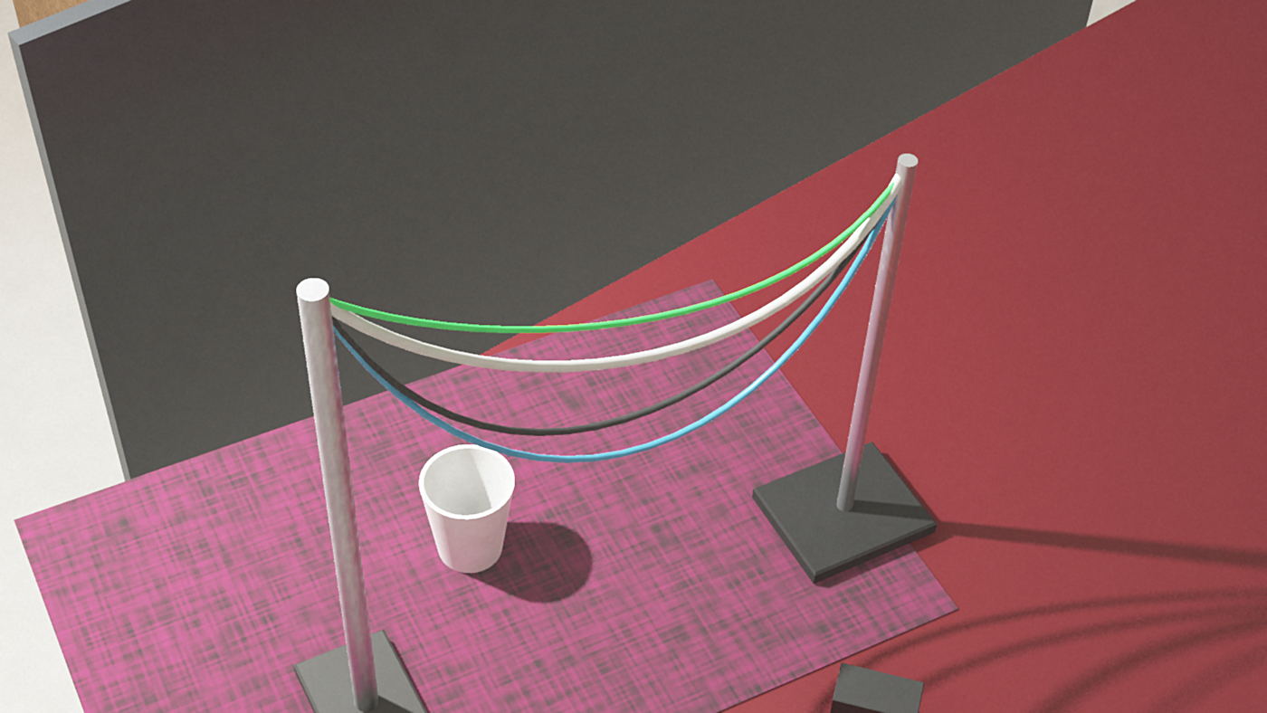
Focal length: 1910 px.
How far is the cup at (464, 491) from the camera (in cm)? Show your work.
True size ≈ 9.9 cm
Opposite edges: (451, 567), (473, 445)
Size in the image = √((473 - 451)² + (567 - 445)²) = 124 px
Depth = focal length × true size / size in the image = 1910 × 9.9 / 124 = 152.5 cm
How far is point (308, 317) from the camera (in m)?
1.105
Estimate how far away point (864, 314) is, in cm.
173.5
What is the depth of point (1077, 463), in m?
1.623
